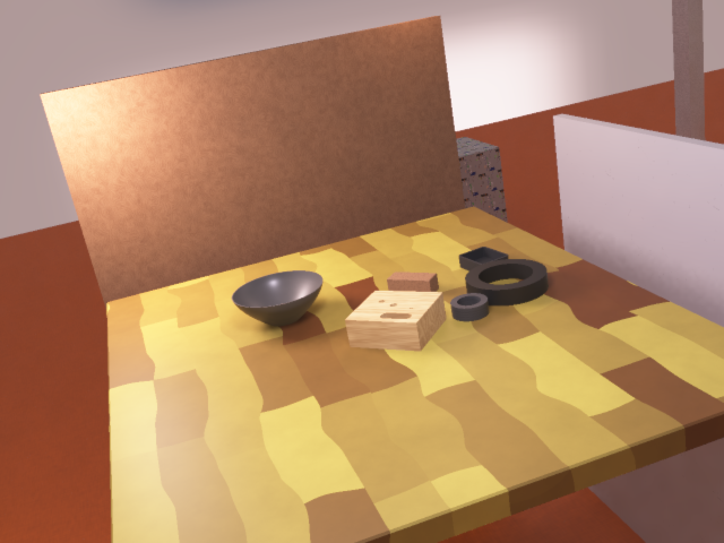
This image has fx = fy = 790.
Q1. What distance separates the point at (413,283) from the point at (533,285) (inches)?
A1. 7

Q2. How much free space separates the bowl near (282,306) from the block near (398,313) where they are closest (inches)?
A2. 3

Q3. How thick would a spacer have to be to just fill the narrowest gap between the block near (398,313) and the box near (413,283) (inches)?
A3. 3

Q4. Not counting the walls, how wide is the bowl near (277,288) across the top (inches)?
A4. 5

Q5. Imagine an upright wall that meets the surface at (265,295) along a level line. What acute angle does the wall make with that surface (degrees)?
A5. 42

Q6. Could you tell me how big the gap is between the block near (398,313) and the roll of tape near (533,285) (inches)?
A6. 2

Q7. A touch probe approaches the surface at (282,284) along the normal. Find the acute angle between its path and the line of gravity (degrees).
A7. 53

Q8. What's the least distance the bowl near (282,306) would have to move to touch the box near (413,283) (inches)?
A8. 4

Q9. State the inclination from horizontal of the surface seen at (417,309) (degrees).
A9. 1

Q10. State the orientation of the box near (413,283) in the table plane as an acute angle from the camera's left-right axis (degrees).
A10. 28

